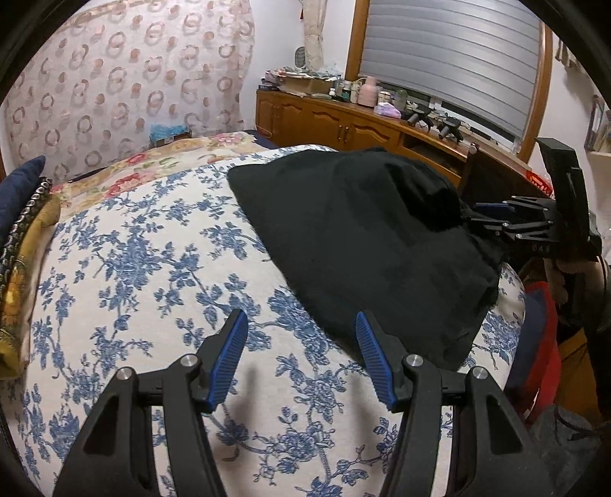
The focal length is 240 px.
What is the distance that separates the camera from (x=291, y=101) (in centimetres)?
153.4

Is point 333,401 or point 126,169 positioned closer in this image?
point 333,401

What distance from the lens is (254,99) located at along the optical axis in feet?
5.961

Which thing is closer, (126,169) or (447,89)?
(126,169)

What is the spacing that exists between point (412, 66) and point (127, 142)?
7.247 feet

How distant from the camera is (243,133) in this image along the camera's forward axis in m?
1.295

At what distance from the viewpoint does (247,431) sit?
10.4 cm

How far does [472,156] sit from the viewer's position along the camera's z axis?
57.3cm

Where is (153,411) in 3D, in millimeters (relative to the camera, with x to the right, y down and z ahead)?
(-94, 97, 99)

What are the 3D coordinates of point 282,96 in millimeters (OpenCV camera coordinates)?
(-181, -1272, 1582)

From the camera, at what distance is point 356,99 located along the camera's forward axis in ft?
4.659

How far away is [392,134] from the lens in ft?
3.559

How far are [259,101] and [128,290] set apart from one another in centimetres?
221.4

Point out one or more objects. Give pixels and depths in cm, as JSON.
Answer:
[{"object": "blue-flowered bed sheet", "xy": [134, 268], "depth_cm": 17.6}, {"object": "black garment", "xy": [363, 237], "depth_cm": 21.6}]

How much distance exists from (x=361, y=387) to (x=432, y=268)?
123 millimetres

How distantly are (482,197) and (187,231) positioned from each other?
2.848 ft

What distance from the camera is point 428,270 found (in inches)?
7.48

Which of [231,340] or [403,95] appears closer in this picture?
[231,340]
